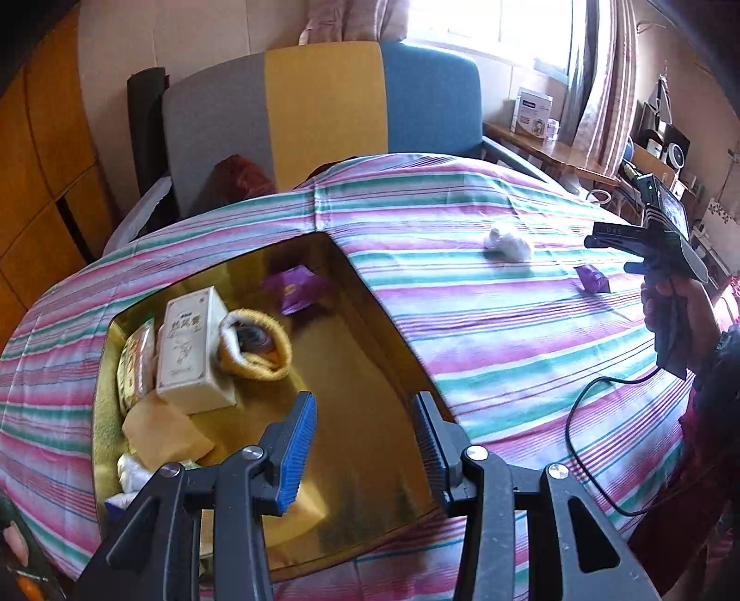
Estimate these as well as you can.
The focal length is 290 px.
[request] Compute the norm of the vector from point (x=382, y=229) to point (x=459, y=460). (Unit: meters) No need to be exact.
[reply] 0.36 m.
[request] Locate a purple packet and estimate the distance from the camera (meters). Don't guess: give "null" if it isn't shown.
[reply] (x=298, y=287), 0.26 m
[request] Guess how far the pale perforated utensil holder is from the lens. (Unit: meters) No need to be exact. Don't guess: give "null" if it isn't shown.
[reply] null
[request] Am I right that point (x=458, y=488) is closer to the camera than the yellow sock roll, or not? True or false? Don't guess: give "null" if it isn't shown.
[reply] True.
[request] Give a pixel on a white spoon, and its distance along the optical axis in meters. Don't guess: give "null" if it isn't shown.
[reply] null
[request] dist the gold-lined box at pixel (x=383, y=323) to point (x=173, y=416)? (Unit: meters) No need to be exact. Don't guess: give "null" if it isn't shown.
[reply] 0.19 m.
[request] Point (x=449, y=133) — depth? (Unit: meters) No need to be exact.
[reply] 0.81 m.
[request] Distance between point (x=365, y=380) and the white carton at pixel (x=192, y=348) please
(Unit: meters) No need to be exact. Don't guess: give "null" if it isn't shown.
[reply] 0.15 m.
